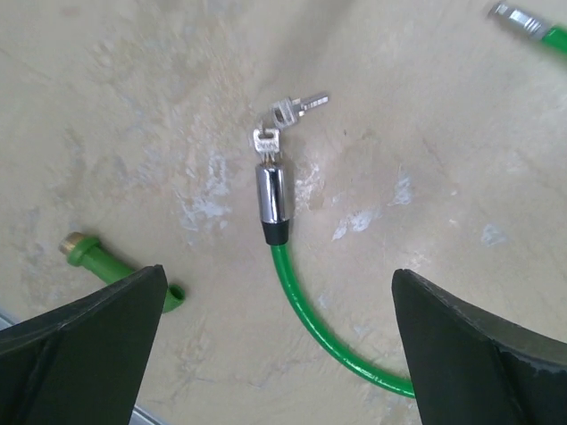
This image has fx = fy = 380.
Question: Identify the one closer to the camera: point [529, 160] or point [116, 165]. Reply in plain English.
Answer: Looking at point [529, 160] and point [116, 165], what sits nearer the lens is point [529, 160].

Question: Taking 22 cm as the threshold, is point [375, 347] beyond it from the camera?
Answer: yes

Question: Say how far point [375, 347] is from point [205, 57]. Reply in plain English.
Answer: Measured in 3D, the distance from point [375, 347] to point [205, 57] is 25.5 cm.

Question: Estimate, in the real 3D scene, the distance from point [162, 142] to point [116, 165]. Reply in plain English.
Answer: The straight-line distance between point [162, 142] and point [116, 165] is 4.5 cm.

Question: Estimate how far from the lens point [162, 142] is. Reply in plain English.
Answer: The camera is separated from point [162, 142] by 29.1 cm.

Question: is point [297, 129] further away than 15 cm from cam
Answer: yes

